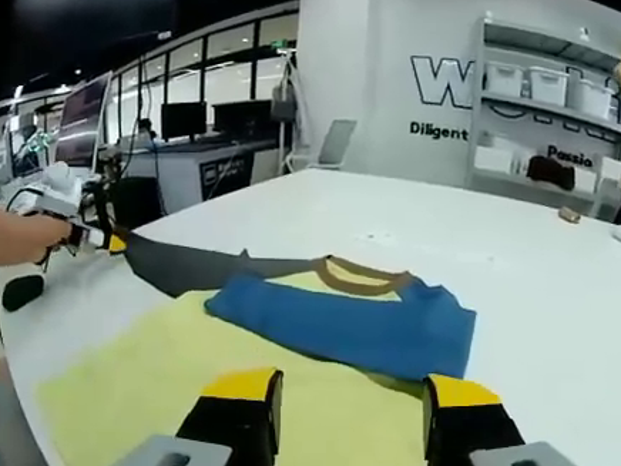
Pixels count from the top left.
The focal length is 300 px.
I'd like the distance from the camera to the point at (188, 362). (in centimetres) 26 centimeters
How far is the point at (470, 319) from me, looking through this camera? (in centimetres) 30 centimeters
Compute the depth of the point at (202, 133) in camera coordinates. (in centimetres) 295 centimeters
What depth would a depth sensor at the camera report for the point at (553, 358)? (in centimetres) 23 centimeters
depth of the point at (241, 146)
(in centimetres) 239 centimeters
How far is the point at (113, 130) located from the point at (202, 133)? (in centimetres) 431 centimeters
